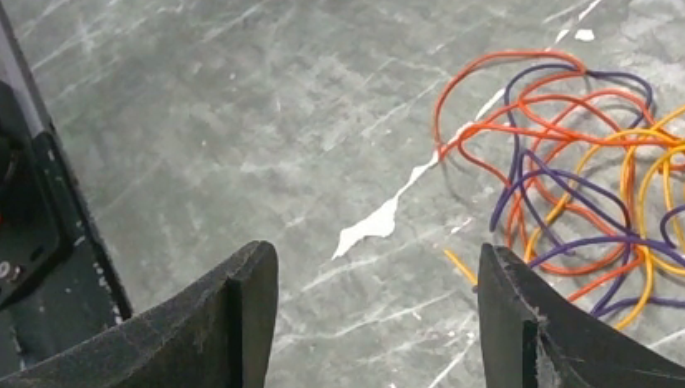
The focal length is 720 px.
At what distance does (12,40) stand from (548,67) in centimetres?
45.9

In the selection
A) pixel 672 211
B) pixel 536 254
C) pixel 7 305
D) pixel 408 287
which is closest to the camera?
pixel 672 211

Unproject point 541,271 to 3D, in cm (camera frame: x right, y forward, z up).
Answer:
(7.8, 27.8, -3.0)

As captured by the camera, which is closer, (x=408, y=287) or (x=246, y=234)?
(x=408, y=287)

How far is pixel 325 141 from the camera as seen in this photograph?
0.37m

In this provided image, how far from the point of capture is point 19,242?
0.45 metres

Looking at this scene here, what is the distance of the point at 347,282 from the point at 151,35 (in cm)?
26.1

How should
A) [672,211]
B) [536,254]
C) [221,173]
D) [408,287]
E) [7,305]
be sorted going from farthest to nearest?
[7,305]
[221,173]
[408,287]
[536,254]
[672,211]

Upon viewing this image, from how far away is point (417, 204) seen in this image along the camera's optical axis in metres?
0.32

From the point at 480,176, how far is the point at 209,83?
0.20 metres

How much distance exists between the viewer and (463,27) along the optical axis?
35.4 centimetres

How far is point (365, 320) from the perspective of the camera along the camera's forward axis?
31.1 centimetres

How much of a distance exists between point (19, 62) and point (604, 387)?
1.915ft

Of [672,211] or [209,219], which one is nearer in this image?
[672,211]

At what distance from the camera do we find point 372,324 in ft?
1.01

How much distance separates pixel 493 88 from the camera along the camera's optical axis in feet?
1.07

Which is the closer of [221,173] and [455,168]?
[455,168]

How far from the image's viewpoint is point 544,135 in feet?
0.98

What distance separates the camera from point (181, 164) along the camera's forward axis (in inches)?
16.56

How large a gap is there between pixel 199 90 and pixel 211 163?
5.9cm

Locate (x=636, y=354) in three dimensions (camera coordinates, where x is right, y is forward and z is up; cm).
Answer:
(3.5, 8.4, -1.9)

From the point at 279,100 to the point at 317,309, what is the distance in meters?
0.13

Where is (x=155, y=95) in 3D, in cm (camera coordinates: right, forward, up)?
(-11.7, 46.3, 6.3)
